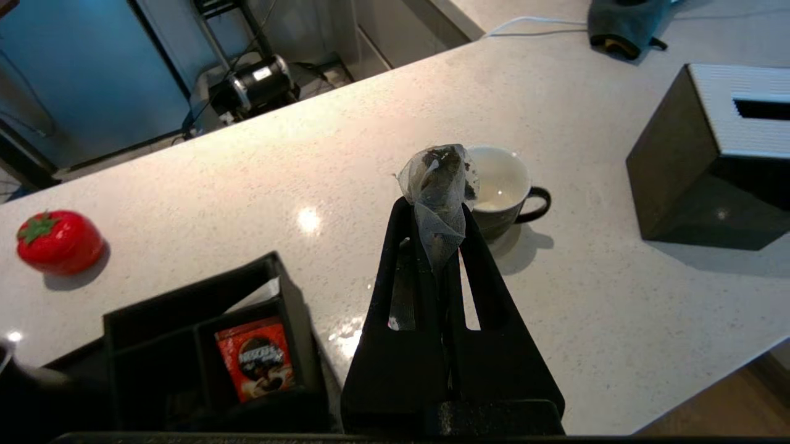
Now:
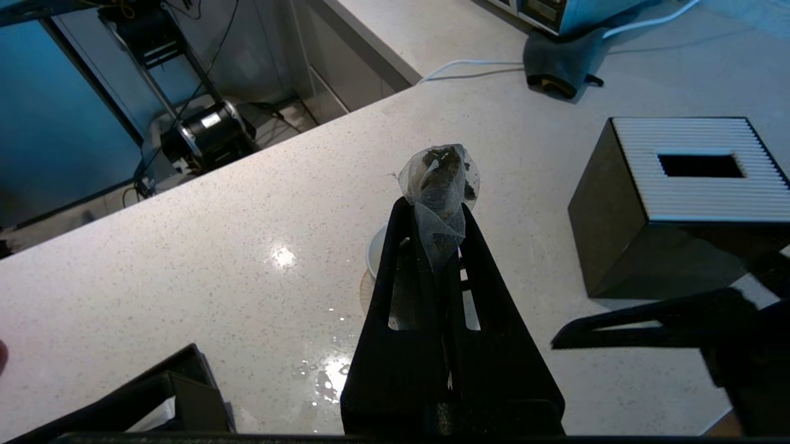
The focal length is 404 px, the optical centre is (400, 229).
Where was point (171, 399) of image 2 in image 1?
[275, 280]
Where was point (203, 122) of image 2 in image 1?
[255, 75]
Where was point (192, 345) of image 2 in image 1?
[275, 252]
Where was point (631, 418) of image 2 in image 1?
[678, 345]
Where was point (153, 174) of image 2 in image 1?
[201, 125]
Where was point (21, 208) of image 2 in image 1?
[77, 150]
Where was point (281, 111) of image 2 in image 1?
[325, 73]
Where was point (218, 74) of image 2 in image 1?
[269, 30]
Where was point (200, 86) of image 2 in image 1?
[252, 41]
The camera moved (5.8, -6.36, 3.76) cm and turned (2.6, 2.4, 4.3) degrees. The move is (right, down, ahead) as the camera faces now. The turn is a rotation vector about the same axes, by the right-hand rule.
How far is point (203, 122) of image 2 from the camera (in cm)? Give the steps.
Match in image 1: (255, 75)
Lens distortion: small
Corrected for the turn = (255, 75) rotated by (-2.6, -2.4, -4.3) degrees = (227, 105)
Disparity in x = 227 - 203 = 24 px
Pixels from centre = 227 - 400 = -173 px
Depth = (focal length × move right - pixels from centre × move ahead) / disparity = (404 × 5.8 - (-173) × 3.76) / 24 = (2343.2 - (-650.48)) / 24 = 2993.68 / 24 = 124.7 cm
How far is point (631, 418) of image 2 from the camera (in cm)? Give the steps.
Match in image 1: (678, 345)
Lens distortion: small
Corrected for the turn = (678, 345) rotated by (-2.6, -2.4, -4.3) degrees = (665, 341)
Disparity in y = 341 - 418 = -77 px
Pixels from centre = 341 - 229 = 112 px
Depth = (focal length × move down - pixels from centre × move ahead) / disparity = (404 × (-6.36) - 112 × 3.76) / (-77) = (-2569.44 - 421.12) / (-77) = -2990.56 / (-77) = 38.8 cm
